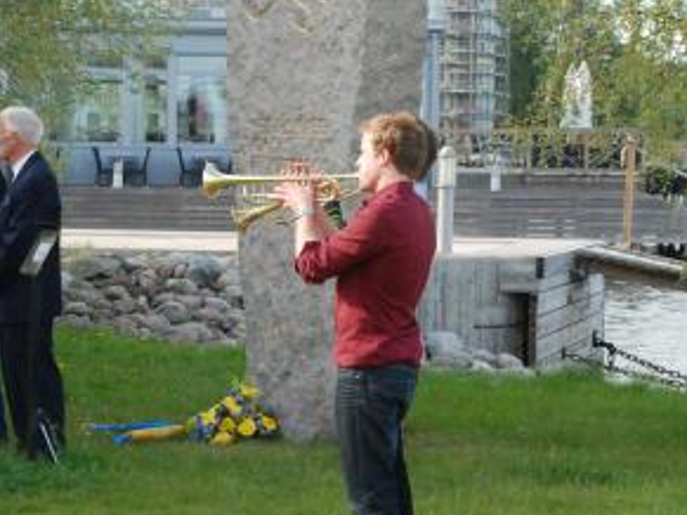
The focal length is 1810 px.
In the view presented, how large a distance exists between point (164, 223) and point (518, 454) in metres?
22.3

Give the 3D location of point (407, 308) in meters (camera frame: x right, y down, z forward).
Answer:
(0.21, 0.17, 6.05)

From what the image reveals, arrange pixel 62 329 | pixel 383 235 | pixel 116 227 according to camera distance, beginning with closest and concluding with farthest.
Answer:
pixel 383 235, pixel 62 329, pixel 116 227

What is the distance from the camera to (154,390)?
13021 mm

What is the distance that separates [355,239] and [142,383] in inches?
303

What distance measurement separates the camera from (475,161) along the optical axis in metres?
55.4

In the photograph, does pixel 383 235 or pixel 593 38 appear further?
pixel 593 38

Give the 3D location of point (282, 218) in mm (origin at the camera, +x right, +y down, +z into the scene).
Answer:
(-322, -204, 9492)

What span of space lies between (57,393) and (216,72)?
102 feet

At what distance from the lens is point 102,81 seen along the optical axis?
17.6 m

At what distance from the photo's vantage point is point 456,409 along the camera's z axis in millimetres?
12586

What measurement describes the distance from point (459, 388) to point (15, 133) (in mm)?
5685

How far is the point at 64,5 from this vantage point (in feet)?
48.1

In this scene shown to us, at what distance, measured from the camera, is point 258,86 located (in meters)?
10.6

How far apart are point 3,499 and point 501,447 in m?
3.30

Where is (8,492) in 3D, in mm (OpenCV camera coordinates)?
(-1619, 1137, 8691)

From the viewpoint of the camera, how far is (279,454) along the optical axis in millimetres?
10032

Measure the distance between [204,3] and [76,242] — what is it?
1412 cm

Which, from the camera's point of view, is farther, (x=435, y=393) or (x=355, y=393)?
(x=435, y=393)

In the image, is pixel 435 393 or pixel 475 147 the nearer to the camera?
pixel 435 393

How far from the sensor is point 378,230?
592 cm

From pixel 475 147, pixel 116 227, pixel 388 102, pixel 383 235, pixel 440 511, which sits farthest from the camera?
pixel 475 147

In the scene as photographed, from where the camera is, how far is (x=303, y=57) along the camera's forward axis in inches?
407
